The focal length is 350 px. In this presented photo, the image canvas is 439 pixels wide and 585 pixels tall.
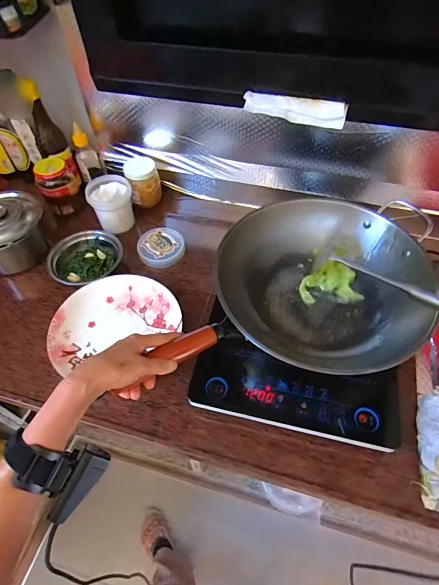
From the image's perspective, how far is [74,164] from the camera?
2.814 ft

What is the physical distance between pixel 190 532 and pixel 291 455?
4.018 feet

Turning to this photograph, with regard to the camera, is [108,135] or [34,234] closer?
[34,234]

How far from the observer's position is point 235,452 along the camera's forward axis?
547mm

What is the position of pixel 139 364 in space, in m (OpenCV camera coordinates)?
(-0.091, 0.081, 0.394)

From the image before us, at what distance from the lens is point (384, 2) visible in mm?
699

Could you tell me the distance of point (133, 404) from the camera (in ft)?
1.935

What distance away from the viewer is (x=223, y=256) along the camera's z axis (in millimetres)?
587

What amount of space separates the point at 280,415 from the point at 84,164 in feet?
2.443

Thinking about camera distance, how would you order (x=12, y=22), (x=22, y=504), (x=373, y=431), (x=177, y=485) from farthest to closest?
(x=177, y=485) > (x=12, y=22) > (x=373, y=431) > (x=22, y=504)

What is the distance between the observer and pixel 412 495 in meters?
0.497

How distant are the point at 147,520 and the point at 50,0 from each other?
1352 millimetres

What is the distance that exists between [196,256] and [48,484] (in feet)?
1.768

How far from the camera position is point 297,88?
2.788ft

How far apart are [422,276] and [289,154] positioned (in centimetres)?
57.3

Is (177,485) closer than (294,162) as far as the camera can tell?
No

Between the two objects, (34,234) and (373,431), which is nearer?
(373,431)

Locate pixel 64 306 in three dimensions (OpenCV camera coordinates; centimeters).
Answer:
(-29.0, 2.6, 65.1)

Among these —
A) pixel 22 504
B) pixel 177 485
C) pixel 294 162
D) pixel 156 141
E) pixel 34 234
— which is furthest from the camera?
pixel 177 485

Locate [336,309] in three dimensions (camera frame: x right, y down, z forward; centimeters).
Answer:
(21.1, 3.0, 63.1)

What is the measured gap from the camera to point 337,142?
968 millimetres

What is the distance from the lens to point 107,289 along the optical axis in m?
0.688

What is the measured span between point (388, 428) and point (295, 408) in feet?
0.458
